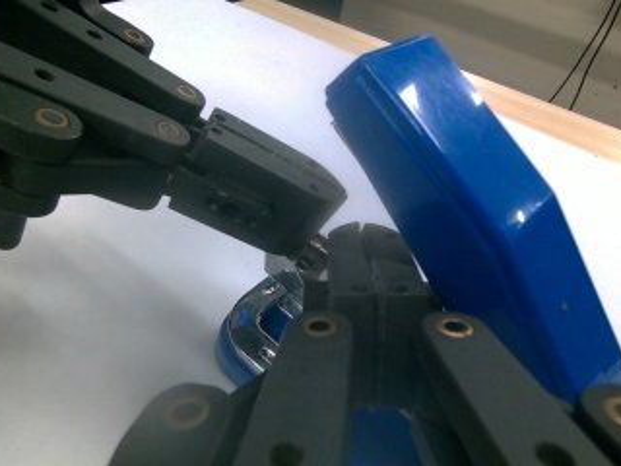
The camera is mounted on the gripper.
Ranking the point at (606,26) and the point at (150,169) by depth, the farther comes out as the point at (606,26).
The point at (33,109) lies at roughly 7.2 centimetres from the camera.
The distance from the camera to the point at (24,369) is 13.3 centimetres.
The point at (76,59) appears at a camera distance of 9.8 centimetres.
